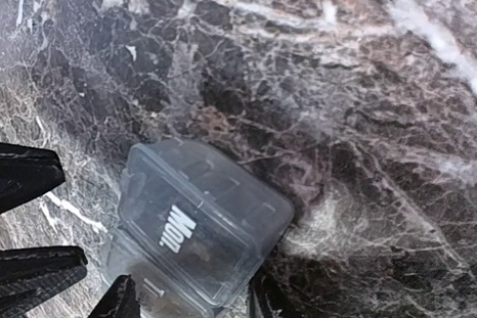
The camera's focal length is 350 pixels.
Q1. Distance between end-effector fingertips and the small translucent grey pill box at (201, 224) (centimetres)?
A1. 3.5 cm

